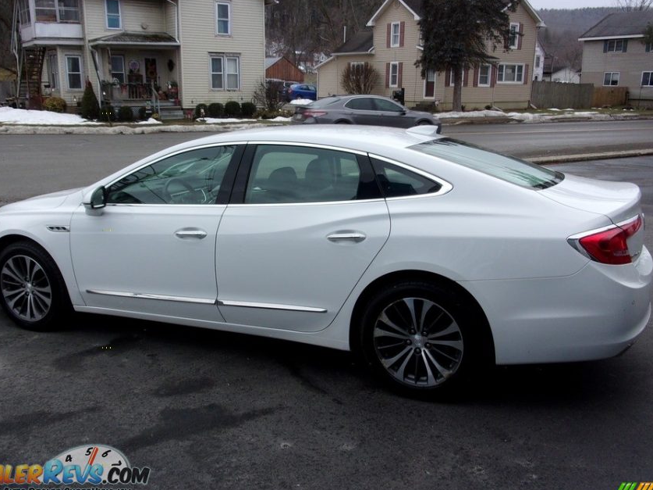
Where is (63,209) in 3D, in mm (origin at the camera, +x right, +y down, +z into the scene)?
(-1965, -268, 4761)

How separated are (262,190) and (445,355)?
1574mm

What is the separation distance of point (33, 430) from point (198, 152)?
6.77 ft

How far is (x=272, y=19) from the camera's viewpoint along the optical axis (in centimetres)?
7912

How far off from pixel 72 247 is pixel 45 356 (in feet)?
2.61

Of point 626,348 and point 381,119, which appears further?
point 381,119

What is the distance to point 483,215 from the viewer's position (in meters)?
3.65

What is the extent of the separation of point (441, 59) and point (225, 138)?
33850mm

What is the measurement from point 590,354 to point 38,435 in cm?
304

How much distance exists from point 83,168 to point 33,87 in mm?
26331

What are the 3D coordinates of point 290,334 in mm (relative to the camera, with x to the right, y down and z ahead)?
(-234, 580, 4177)

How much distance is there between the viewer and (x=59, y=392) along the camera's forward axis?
395 cm

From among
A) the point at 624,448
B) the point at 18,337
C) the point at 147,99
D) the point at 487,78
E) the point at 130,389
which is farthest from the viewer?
the point at 487,78

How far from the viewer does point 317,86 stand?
52.7m

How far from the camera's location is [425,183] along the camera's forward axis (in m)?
3.86

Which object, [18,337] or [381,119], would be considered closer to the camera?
[18,337]

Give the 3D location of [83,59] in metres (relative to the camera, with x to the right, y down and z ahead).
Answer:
(-12.78, -9.78, 33.46)

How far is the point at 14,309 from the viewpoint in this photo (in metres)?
4.97

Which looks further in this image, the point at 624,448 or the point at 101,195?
the point at 101,195

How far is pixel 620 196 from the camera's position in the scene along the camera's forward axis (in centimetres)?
406

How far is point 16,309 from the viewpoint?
498cm

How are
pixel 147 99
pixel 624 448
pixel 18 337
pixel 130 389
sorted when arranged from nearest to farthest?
pixel 624 448 → pixel 130 389 → pixel 18 337 → pixel 147 99

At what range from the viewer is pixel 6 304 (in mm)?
4971
